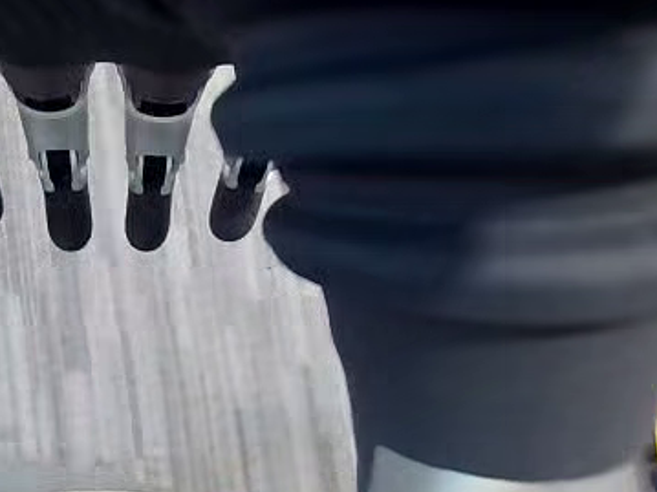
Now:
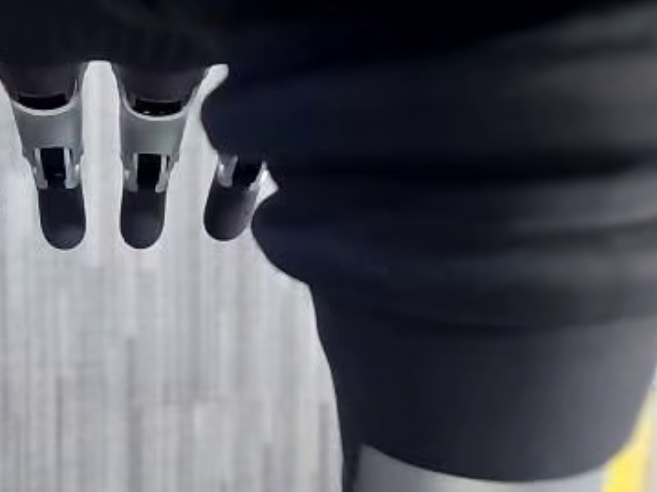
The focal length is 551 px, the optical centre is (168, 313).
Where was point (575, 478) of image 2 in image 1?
on the gripper
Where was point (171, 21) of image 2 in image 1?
on the gripper
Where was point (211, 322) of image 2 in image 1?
hidden
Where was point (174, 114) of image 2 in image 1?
on the gripper
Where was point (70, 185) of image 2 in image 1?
on the gripper
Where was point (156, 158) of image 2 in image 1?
on the gripper
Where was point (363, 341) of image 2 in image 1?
on the gripper
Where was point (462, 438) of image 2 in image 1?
on the gripper
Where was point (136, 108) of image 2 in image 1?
on the gripper
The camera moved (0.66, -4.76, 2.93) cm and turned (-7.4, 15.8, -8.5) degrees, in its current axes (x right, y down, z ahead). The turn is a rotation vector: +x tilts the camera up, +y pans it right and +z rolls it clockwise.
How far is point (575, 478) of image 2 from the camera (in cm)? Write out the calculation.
In image 1: it moves with the camera, so can't triangulate
Estimated depth ≈ 6.8 cm
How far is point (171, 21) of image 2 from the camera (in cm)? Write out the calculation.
In image 1: it moves with the camera, so can't triangulate
Estimated depth ≈ 6.4 cm
